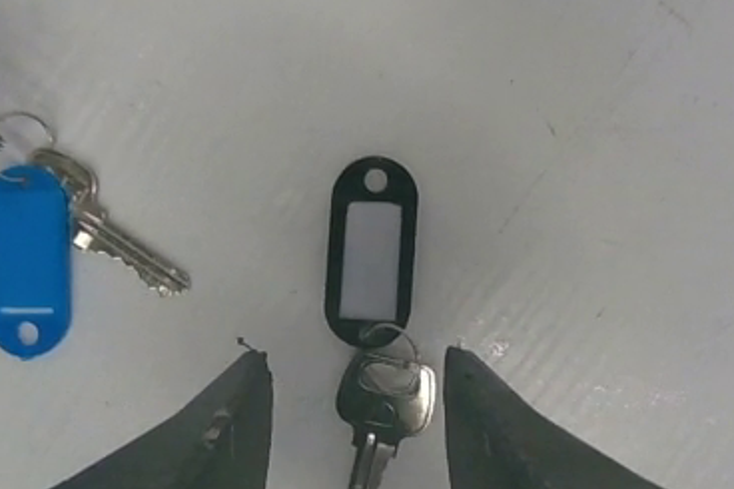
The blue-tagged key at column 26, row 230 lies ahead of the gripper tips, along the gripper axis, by 5.1 centimetres.
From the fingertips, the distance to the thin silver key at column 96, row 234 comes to 8.7 centimetres.
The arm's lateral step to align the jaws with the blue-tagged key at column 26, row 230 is 8.3 centimetres left.
